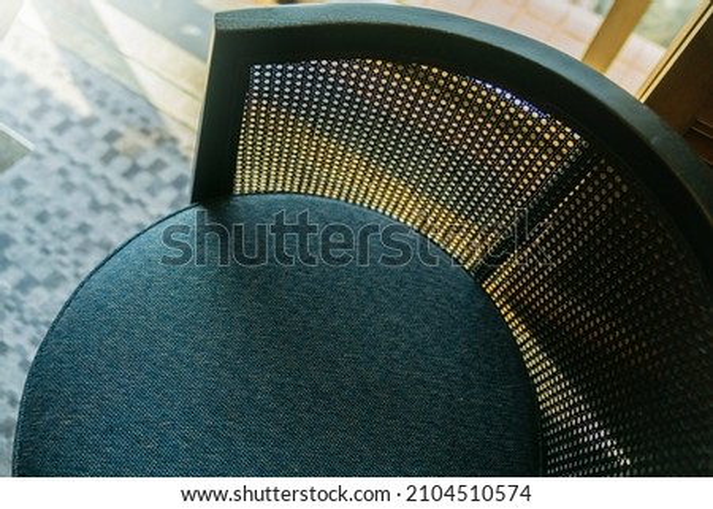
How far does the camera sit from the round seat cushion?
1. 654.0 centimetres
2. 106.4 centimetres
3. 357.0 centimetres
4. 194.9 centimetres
2
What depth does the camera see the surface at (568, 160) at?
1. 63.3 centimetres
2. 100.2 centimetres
2
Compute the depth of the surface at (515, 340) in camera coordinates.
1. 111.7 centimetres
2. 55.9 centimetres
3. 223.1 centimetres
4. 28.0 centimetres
1
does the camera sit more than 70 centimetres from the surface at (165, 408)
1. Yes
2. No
1
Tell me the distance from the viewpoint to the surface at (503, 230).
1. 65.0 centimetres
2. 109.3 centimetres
2
